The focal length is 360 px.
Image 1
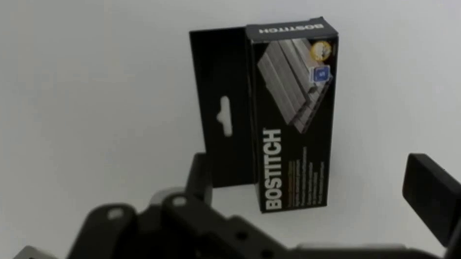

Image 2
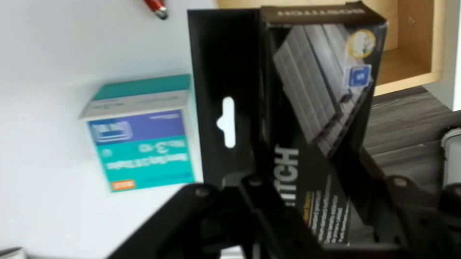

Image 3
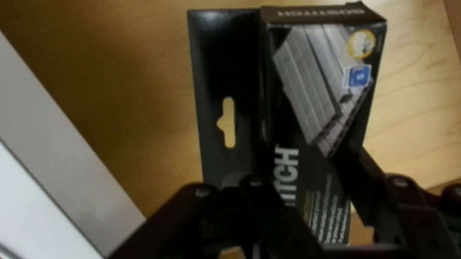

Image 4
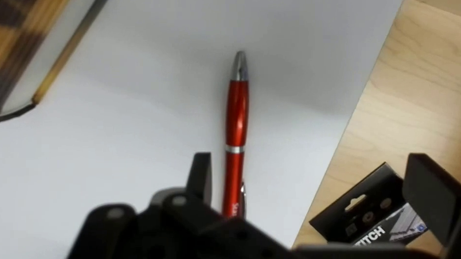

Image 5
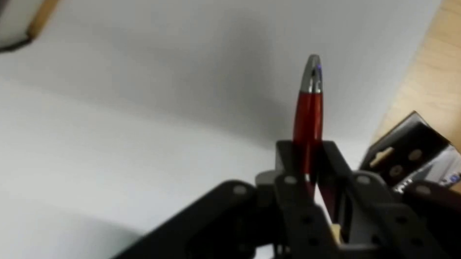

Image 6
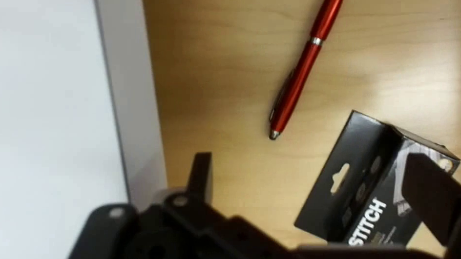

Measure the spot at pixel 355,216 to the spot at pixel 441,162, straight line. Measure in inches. Straight line: 2.7 inches.
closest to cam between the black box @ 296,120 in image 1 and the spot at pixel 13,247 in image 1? The black box @ 296,120 in image 1 is the nearer one.
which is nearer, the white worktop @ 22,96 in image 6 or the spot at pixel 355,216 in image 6 That would be the white worktop @ 22,96 in image 6.
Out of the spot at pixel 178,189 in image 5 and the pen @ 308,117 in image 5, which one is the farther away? That's the spot at pixel 178,189 in image 5.
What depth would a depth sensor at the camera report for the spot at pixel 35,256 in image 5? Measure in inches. Maybe 8.9 inches.
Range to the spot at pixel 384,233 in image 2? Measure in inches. About 4.7 inches.
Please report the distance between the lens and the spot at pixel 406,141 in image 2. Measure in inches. The depth is 54.7 inches.
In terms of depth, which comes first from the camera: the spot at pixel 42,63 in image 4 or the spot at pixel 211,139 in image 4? The spot at pixel 42,63 in image 4 sits closer.
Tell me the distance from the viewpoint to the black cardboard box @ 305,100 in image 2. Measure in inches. Around 5.2 inches.
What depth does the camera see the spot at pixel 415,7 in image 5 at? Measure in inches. Roughly 6.5 inches.
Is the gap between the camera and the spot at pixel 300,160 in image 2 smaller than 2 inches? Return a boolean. False
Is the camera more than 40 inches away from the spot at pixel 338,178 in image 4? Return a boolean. False
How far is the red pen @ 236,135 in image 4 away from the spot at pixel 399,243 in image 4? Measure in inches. About 10.4 inches, straight-line.
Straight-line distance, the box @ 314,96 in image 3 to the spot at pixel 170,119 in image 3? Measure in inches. approx 7.6 inches
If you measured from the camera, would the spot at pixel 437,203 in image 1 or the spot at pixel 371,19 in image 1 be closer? The spot at pixel 437,203 in image 1, I think.
